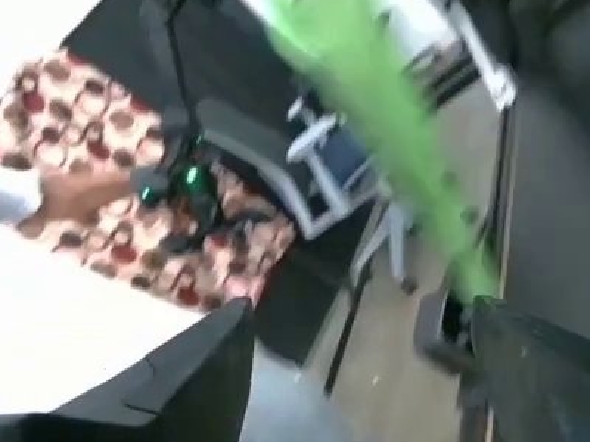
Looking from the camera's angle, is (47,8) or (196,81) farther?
(47,8)

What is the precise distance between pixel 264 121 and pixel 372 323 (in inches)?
43.98

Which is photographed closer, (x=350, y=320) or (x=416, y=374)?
(x=416, y=374)

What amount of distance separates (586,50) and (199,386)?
541 millimetres

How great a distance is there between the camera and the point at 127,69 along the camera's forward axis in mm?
2283

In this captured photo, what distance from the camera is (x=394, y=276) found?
2.136 m

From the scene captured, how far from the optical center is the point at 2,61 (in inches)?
101.68

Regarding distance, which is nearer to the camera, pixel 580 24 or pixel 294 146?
pixel 580 24

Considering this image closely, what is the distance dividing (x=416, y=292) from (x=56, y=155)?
163.6 cm

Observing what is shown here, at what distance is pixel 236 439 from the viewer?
88mm

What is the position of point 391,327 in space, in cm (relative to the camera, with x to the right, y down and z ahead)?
(40.8, 45.0, 197.6)

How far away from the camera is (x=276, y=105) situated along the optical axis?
8.114 ft

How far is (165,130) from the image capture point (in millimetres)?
788

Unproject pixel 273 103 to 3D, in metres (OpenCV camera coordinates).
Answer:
(-0.104, -0.596, 2.468)

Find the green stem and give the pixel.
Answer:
[466, 264]

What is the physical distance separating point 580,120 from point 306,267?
2066mm

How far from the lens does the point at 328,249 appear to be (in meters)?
2.516

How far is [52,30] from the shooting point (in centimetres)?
270.8
